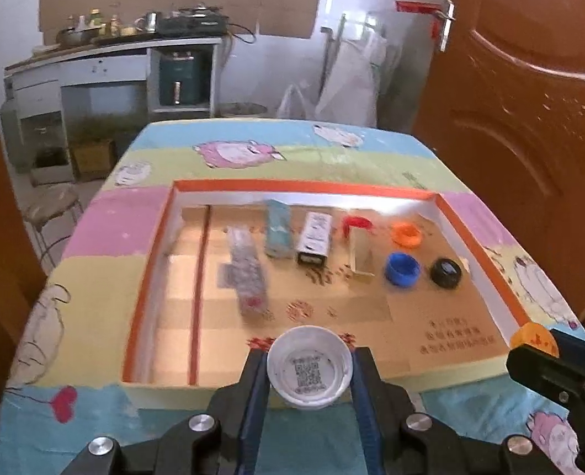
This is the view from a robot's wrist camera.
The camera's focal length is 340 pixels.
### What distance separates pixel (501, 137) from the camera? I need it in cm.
About 68.6 centimeters.

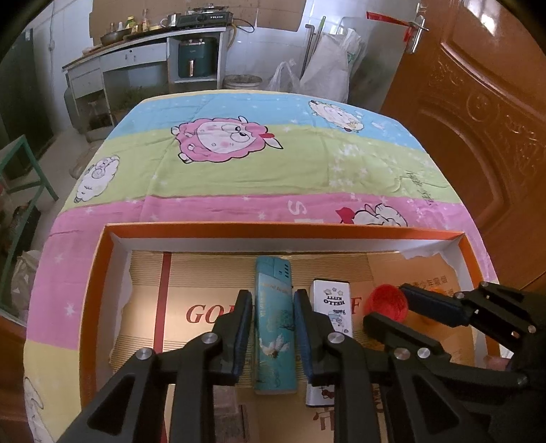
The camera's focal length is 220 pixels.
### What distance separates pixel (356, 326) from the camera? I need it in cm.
About 12.2 centimeters.

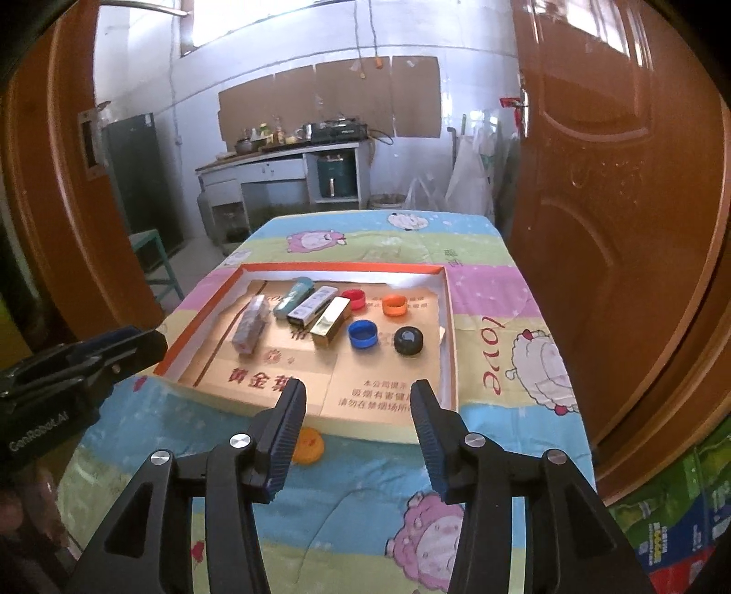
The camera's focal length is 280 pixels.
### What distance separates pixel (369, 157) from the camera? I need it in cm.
About 181.6 centimeters.

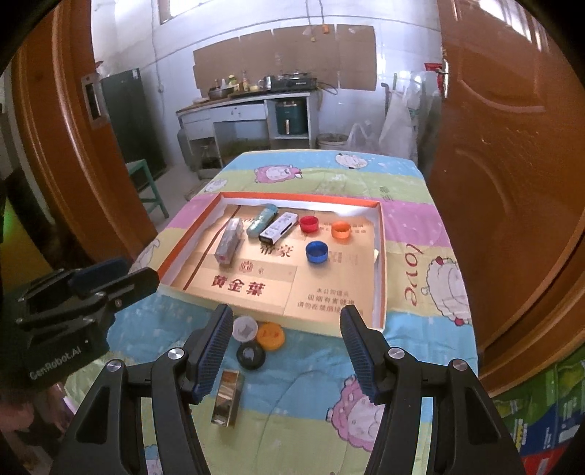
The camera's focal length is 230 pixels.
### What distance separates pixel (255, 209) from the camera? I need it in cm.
About 41.2 centimeters.

